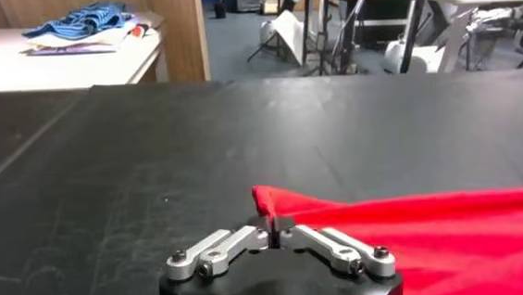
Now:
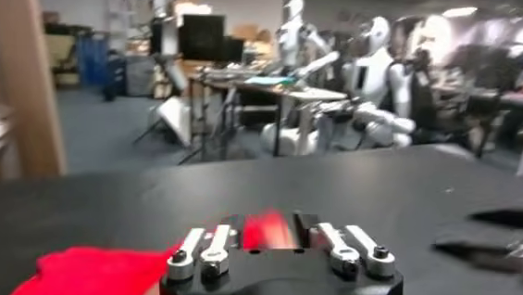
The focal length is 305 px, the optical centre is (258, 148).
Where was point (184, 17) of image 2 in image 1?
out of view
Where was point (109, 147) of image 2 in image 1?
[226, 64]
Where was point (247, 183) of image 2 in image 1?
[446, 101]
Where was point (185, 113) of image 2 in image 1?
[298, 29]
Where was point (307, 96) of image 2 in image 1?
out of view
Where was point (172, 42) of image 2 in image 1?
out of view
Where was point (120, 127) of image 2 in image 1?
[234, 44]
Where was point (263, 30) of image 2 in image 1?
out of view
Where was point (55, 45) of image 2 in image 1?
out of view
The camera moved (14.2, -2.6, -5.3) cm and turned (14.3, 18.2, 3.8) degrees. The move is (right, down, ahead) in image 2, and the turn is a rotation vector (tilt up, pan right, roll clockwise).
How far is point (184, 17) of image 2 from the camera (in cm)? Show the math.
Match in image 1: out of view, so can't triangulate
Depth ≈ 209.4 cm
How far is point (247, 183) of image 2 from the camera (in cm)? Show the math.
Match in image 1: (446, 101)
Lens distortion: small
Corrected for the turn = (446, 101) rotated by (-14.3, -18.2, -3.8) degrees = (329, 171)
Parallax in x = 329 − 247 = 82 px
Pixels from centre = 329 − 258 = 71 px
Depth = (focal length × move right − pixels from centre × move ahead) ÷ parallax = (305 × 14.2 − 71 × (-5.3)) ÷ 82 = (4331 − (-376.3)) ÷ 82 = 4707.3 ÷ 82 = 57.4 cm
